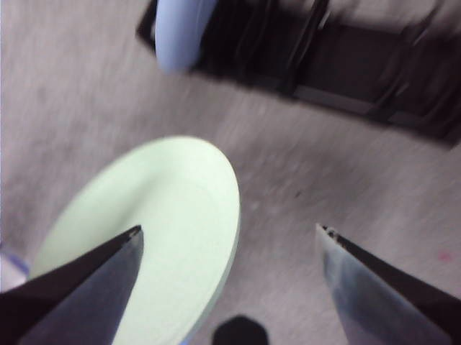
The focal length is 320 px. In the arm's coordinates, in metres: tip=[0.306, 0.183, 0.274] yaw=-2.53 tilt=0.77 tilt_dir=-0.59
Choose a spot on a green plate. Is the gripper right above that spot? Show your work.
Green plate: pixel (173, 186)
Where the gripper would land: (310, 267)
Error right in the image ≈ -0.110 m
Error up in the image ≈ 0.070 m
Image right, in the arm's axes = (cos(yaw), sin(yaw)) = (cos(-2.53), sin(-2.53)) = (-0.819, -0.574)
Image up, in the arm's axes = (-sin(yaw), cos(yaw)) = (0.574, -0.819)
Move = error right × image right + error up × image up = -0.110 × (-0.819, -0.574) + 0.070 × (0.574, -0.819) = (0.130, 0.006) m
Goal = tip + move = (0.306, 0.183) + (0.130, 0.006) = (0.436, 0.189) m
Length of the move = √(0.130² + 0.006²) = 0.130 m
Lined up (within 0.02 m)? 0.130 ≥ 0.02, so no
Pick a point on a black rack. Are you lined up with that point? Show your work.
Black rack: pixel (385, 75)
Where the gripper would land: (310, 267)
Error right in the image ≈ 0.101 m
Error up in the image ≈ 0.212 m
Image right, in the arm's axes = (cos(yaw), sin(yaw)) = (cos(-2.53), sin(-2.53)) = (-0.819, -0.574)
Image up, in the arm's axes = (-sin(yaw), cos(yaw)) = (0.574, -0.819)
Move = error right × image right + error up × image up = 0.101 × (-0.819, -0.574) + 0.212 × (0.574, -0.819) = (0.039, -0.232) m
Goal = tip + move = (0.306, 0.183) + (0.039, -0.232) = (0.345, -0.049) m
Length of the move = √(0.039² + (-0.232)²) = 0.235 m
Lined up (within 0.02 m)? 0.235 ≥ 0.02, so no
